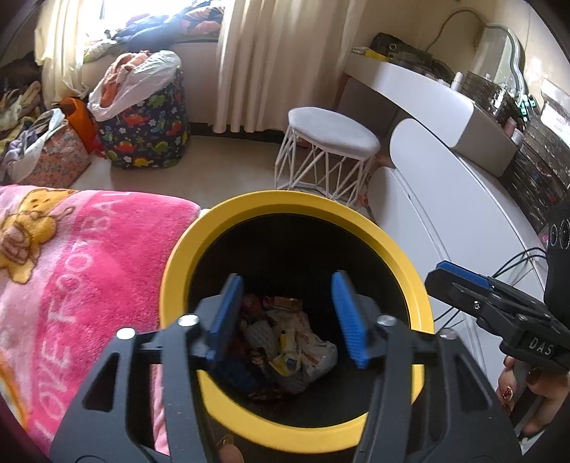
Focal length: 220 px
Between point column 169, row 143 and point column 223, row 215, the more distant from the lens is point column 169, row 143.
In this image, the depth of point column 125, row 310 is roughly 155 mm.
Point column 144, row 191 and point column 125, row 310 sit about 947 mm from each other.
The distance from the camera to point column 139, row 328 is 151 mm.
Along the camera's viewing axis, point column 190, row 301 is 155 mm out.
